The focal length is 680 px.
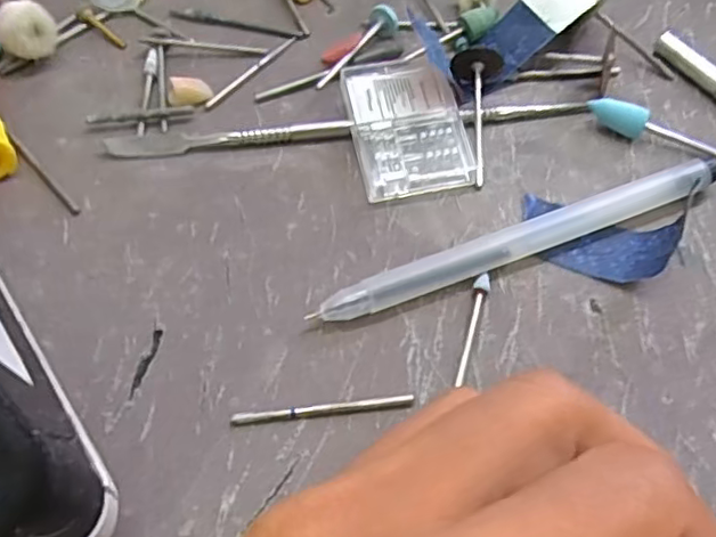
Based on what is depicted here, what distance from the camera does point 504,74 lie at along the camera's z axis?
0.741 feet

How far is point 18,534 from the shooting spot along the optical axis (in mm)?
110

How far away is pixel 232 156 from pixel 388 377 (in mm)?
87

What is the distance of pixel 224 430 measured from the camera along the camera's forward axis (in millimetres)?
166

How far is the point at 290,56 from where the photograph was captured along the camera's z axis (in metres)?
0.235

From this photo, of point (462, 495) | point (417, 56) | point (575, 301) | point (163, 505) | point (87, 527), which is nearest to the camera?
point (462, 495)

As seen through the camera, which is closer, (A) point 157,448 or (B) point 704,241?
(A) point 157,448

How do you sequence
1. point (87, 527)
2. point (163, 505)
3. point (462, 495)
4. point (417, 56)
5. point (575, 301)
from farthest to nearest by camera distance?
point (417, 56) → point (575, 301) → point (163, 505) → point (87, 527) → point (462, 495)

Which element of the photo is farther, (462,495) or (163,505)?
(163,505)

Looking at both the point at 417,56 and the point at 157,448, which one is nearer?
the point at 157,448

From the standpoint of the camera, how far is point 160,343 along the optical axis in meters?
0.178

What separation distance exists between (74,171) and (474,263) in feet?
0.398

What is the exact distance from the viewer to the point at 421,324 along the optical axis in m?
0.181

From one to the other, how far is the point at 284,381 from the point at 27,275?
0.250 ft

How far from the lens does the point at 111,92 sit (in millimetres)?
226

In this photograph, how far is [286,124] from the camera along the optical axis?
0.217 metres

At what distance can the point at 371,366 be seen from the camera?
17.4cm

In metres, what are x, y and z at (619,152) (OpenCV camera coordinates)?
(0.083, -0.037, 0.213)

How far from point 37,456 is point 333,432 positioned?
0.234ft

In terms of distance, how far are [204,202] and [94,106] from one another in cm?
5.4

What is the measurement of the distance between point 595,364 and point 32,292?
149 mm

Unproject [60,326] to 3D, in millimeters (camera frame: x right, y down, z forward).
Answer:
(-76, 15, 181)

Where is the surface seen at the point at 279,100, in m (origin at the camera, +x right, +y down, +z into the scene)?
(-0.025, -0.055, 0.225)
